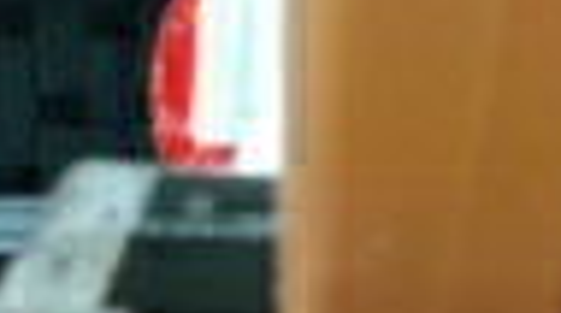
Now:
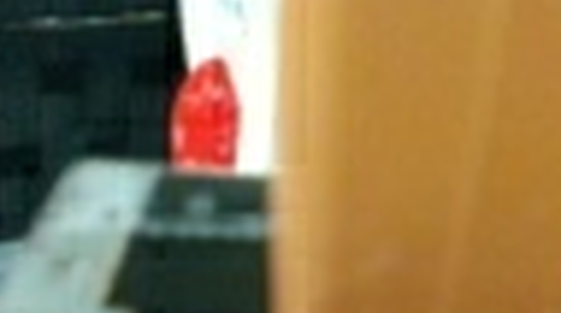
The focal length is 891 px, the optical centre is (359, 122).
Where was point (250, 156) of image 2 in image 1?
[206, 101]
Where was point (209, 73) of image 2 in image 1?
out of view
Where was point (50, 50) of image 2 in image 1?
out of view
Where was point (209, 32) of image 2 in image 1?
out of view
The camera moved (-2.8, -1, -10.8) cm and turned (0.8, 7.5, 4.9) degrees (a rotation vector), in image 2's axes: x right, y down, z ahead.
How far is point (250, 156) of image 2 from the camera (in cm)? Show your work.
Same point in image 1: (206, 101)
Lens distortion: small
Without the rotation = (206, 101) rotated by (-0.8, -7.5, -4.9) degrees = (82, 132)
Parallax in x = 82 - 250 = -168 px
Pixels from centre = 82 - 359 = -277 px
Depth = (focal length * move right - pixels from centre * move ahead) / parallax = (891 * (-2.8) - (-277) * (-10.8)) / (-168) = (-2494.8 - 2991.6) / (-168) = -5486.4 / (-168) = 32.7 cm
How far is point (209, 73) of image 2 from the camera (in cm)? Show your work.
Same point in image 1: out of view, so can't triangulate
Estimated depth: about 38.0 cm
